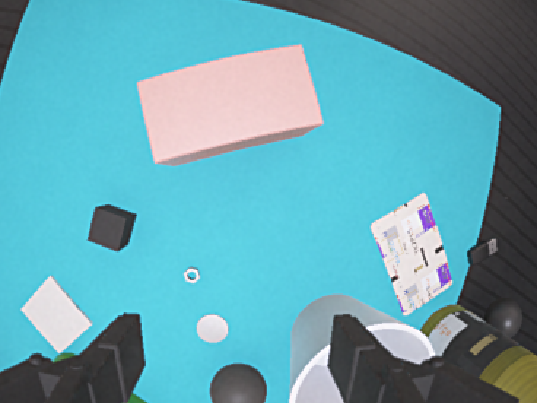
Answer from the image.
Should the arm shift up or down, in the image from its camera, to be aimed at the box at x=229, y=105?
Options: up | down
up
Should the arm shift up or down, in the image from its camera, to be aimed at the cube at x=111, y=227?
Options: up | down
up
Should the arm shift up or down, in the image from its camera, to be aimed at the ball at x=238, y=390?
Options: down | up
down
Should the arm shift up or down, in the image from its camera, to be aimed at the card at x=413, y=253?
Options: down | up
up
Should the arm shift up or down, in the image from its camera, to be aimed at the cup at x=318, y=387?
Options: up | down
down
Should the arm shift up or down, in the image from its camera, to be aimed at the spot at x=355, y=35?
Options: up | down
up
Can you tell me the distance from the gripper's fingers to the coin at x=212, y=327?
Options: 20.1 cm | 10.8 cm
10.8 cm
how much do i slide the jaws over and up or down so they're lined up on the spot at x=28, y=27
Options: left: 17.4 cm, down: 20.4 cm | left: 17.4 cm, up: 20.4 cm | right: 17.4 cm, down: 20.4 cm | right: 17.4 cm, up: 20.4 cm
left: 17.4 cm, up: 20.4 cm
